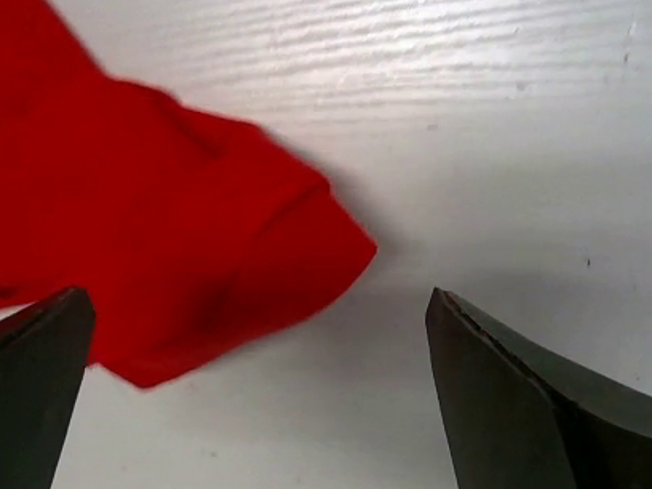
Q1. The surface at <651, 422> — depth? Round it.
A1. 8 cm.

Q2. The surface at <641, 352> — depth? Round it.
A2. 22 cm.

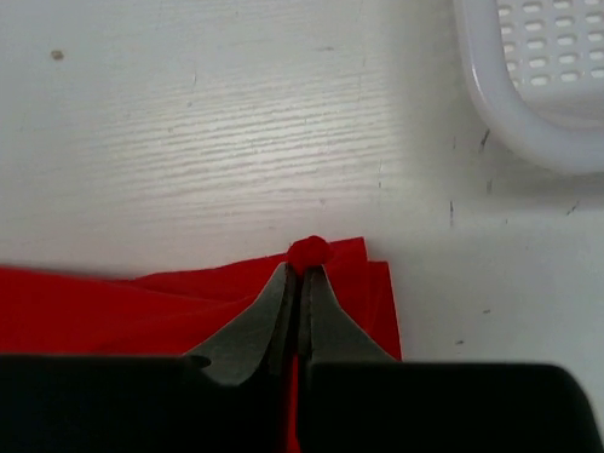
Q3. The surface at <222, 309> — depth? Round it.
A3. 25 cm.

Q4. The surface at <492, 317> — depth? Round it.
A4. 25 cm.

